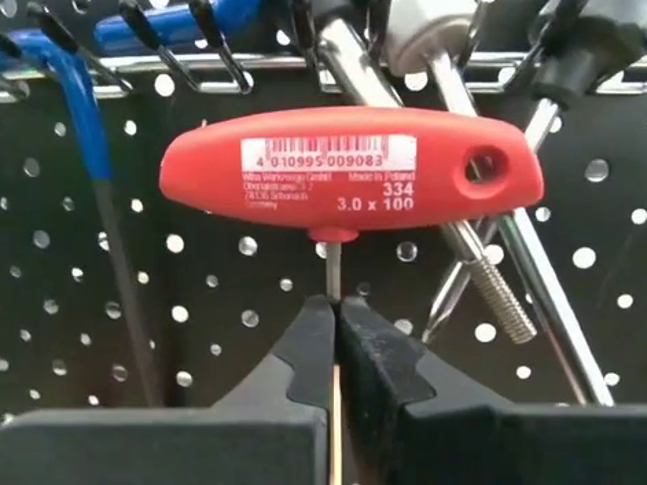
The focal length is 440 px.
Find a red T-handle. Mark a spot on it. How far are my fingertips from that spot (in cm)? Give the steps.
Where the fingertips would meet: pixel (335, 314), depth ≈ 10.9 cm
Red T-handle: pixel (337, 171), depth ≈ 8.7 cm
Ahead = object depth - fingertip depth = 8.7 - 10.9 = -2.2 cm
Right of the fingertips ≈ -0.2 cm
Down from the fingertips ≈ -3.2 cm
Distance = √(ahead² + right² + down²) = √((-2.2)² + (-0.2)² + (-3.2)²) = 3.9 cm
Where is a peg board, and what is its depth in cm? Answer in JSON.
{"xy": [24, 335], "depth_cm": 17.0}
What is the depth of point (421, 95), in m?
0.122
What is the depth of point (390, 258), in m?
0.137
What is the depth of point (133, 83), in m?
0.138
